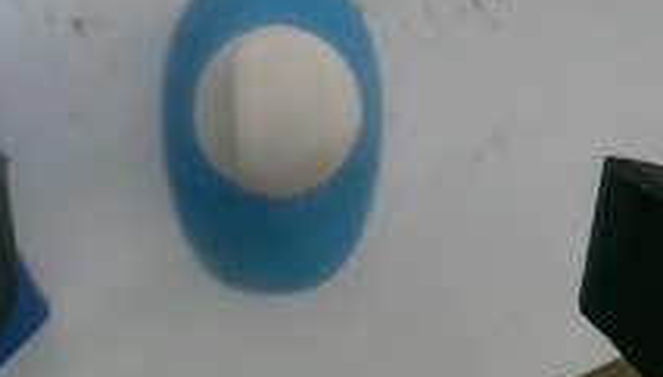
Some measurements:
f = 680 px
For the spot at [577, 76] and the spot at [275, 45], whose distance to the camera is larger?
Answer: The spot at [577, 76].
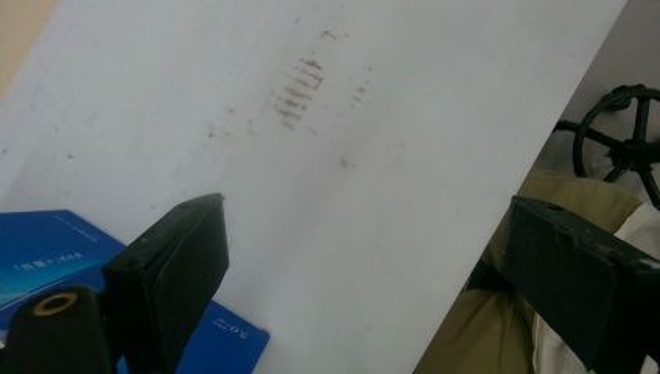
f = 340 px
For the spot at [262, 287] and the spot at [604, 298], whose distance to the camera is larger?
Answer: The spot at [262, 287].
